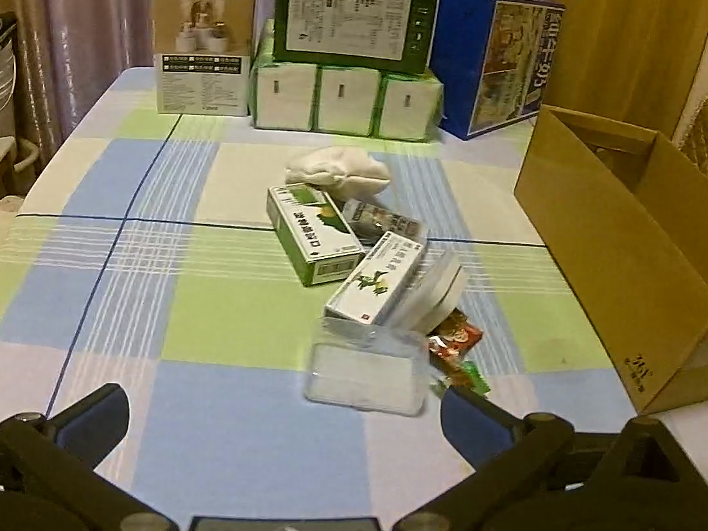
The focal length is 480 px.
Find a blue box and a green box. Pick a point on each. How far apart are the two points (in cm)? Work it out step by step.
Blue box: at (497, 64), depth ≈ 59.8 cm
Green box: at (310, 237), depth ≈ 41.7 cm
Gap in the image plane ≈ 39.0 cm
Depth gap = 59.8 - 41.7 = 18.1 cm
Total distance = √(gap in the image plane² + depth gap²) = √(39.0² + 18.1²) = 43.0 cm
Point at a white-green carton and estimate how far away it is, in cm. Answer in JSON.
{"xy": [375, 282], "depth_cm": 38.5}
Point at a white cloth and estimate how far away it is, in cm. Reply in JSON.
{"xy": [336, 170], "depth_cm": 46.5}
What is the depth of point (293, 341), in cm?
36.6
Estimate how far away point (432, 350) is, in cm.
34.9
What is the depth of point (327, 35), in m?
0.545
